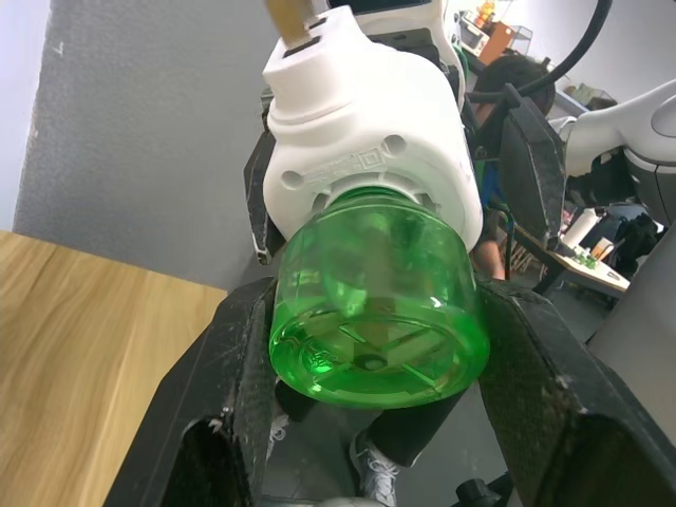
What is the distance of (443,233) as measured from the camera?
8.6 cm

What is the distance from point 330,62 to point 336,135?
0.015 m

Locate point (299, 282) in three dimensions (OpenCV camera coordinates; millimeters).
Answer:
(-8, 6, 80)

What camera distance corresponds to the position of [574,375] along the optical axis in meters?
0.062

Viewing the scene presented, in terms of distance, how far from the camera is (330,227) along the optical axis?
3.38 inches

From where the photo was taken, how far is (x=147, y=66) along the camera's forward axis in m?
0.618

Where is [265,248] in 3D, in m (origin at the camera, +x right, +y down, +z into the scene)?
(-0.020, 0.000, 0.114)

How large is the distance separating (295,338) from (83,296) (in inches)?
18.15

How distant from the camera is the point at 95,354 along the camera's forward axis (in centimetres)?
39.9

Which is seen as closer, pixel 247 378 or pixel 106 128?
pixel 247 378

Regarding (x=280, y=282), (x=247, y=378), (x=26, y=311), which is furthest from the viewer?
(x=26, y=311)

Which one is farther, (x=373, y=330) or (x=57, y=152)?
(x=57, y=152)

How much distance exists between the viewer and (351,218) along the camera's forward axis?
0.281 feet

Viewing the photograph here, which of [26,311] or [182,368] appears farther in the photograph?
[26,311]

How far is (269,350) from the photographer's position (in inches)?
3.14

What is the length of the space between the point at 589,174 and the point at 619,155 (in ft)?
0.071

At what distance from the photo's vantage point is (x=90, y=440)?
1.078 feet

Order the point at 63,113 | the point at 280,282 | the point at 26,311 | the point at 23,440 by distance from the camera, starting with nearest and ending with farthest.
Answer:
1. the point at 280,282
2. the point at 23,440
3. the point at 26,311
4. the point at 63,113

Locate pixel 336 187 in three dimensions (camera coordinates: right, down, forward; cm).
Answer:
(-0.1, -1.5, 10.2)

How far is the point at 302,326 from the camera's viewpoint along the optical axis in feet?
0.248

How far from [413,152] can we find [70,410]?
381 mm

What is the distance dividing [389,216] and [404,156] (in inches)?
0.63

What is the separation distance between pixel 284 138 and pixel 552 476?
0.268ft
